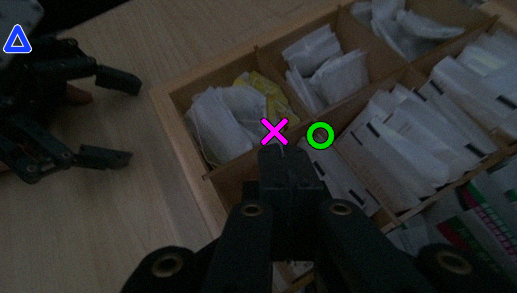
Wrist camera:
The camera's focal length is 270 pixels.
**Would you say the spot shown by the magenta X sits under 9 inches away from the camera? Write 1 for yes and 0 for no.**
1

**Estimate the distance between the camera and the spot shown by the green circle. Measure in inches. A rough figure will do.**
That's 6 inches.

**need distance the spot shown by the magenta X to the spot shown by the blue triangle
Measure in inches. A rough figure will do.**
Approximately 7 inches.

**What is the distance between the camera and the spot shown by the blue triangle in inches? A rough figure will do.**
6 inches.

